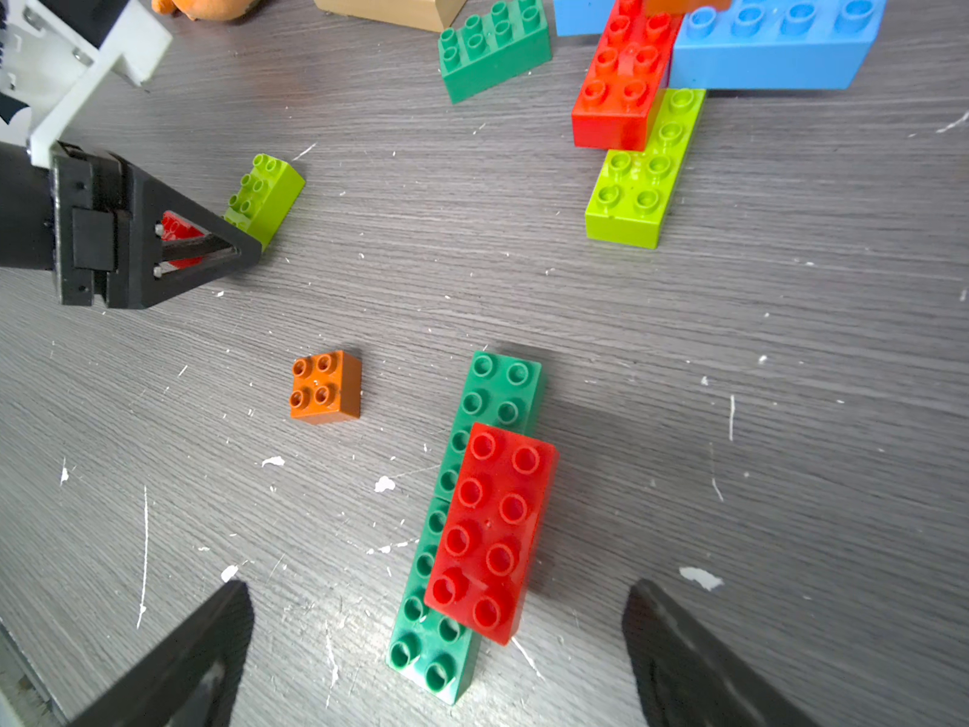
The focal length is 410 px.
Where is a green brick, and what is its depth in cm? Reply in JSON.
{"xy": [638, 175], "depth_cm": 17.9}
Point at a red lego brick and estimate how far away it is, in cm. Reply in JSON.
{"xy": [476, 589], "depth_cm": 14.2}
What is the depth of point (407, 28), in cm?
30.4
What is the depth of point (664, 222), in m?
0.183
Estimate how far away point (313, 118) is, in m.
0.319
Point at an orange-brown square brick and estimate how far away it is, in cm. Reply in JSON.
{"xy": [327, 377], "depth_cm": 21.7}
